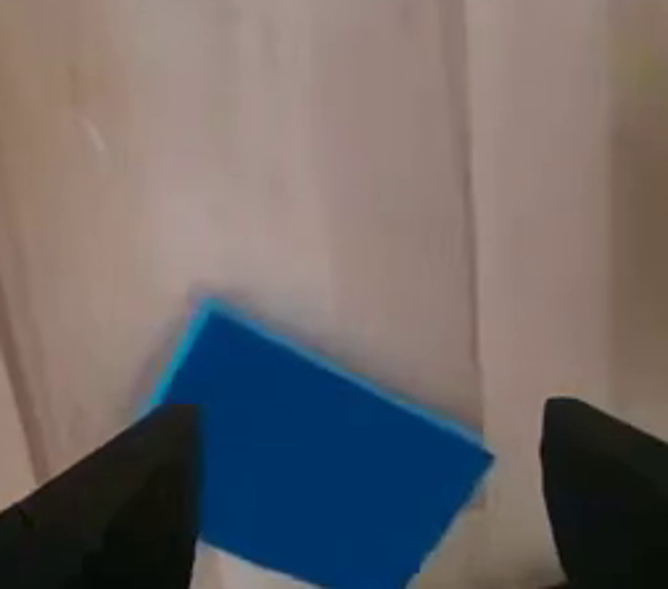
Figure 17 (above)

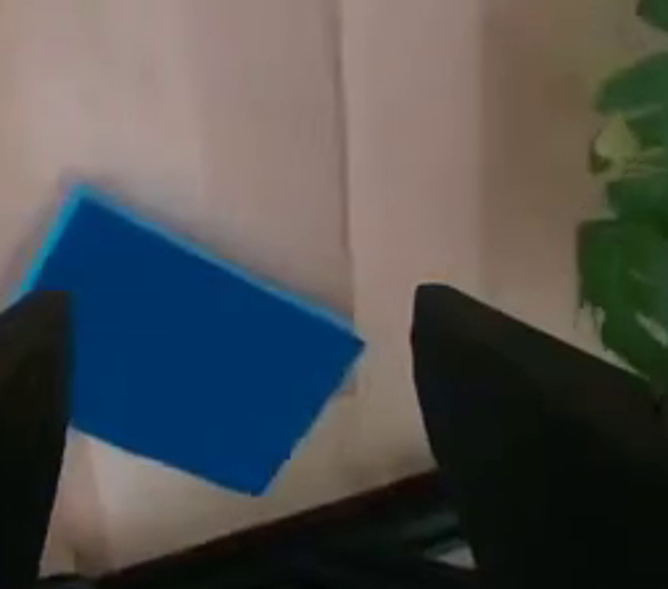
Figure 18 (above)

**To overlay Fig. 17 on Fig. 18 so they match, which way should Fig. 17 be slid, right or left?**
Left.

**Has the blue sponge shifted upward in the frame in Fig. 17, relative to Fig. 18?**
No.

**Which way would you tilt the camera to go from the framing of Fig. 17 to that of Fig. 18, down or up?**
Down.

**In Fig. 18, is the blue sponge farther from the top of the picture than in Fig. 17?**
No.

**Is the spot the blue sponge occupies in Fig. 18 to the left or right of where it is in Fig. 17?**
Left.

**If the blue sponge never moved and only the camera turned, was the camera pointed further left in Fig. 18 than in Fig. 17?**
No.

